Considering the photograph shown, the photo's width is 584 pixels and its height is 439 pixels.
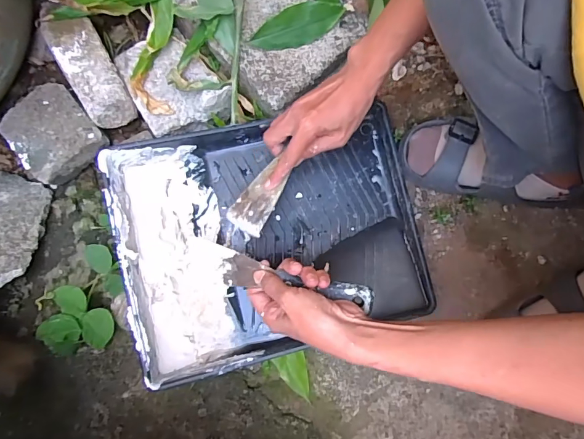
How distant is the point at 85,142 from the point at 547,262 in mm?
644

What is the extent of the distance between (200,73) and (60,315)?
1.170 feet

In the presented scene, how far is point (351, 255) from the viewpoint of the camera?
527 millimetres

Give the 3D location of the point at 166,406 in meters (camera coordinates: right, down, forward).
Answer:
(-0.158, 0.235, 0.509)

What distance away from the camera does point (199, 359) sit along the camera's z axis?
19.39 inches

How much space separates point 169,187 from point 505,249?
460mm

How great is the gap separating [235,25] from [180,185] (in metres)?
0.215

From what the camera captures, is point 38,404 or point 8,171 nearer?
point 38,404

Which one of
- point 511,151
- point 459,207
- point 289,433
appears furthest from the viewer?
point 459,207

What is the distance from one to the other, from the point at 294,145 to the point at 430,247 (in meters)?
0.252

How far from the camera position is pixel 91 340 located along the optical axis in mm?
498

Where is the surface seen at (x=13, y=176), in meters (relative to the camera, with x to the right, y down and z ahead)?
(-0.398, -0.061, 0.577)

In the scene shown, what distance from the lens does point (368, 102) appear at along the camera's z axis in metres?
0.423

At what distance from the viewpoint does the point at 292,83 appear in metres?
0.501

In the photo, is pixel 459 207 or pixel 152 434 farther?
pixel 459 207

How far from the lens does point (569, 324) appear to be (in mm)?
273

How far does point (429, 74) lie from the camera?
59.7cm

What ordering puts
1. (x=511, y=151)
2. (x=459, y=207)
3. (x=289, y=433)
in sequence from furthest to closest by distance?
1. (x=459, y=207)
2. (x=289, y=433)
3. (x=511, y=151)

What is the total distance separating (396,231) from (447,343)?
0.238 m

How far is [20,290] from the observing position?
1.809 feet

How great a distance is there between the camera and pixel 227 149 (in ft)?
1.708

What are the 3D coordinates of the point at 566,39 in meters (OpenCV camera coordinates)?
(0.149, -0.098, 0.219)

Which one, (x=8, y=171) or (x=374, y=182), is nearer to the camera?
(x=374, y=182)
